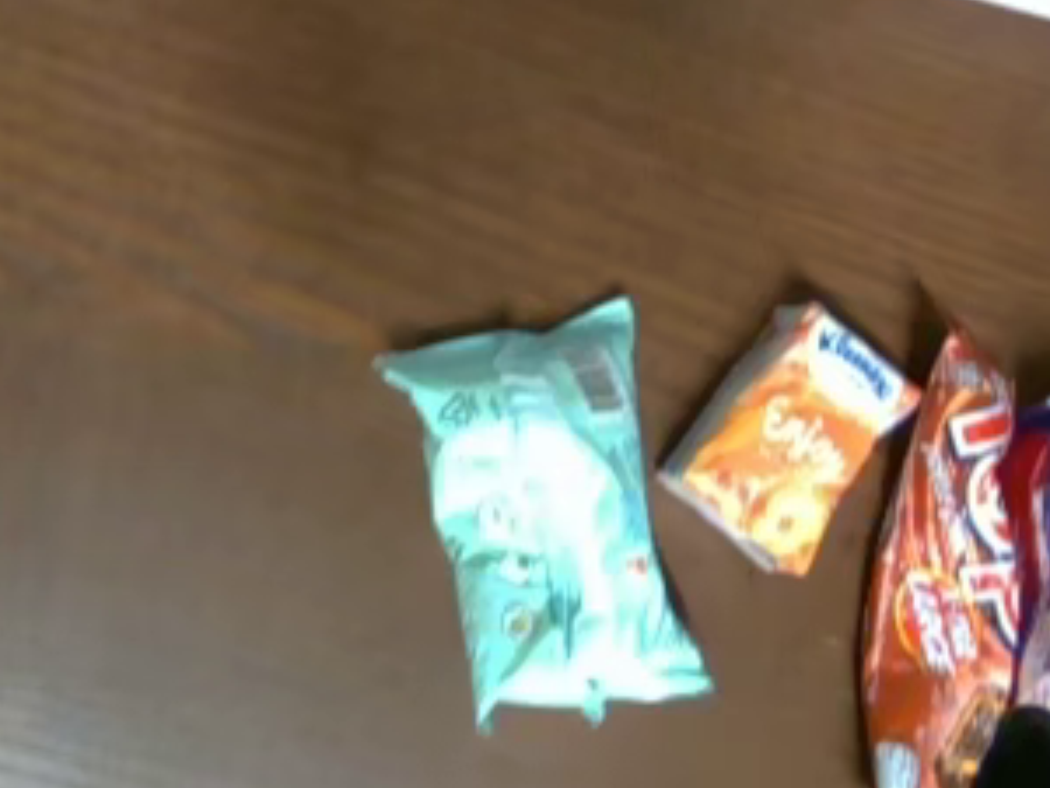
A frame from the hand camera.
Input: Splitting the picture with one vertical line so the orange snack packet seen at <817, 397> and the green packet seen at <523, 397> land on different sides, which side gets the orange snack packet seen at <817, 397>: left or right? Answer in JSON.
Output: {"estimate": "right"}
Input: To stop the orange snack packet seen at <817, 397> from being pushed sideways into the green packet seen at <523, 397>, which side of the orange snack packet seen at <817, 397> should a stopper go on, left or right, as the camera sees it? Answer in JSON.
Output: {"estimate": "left"}
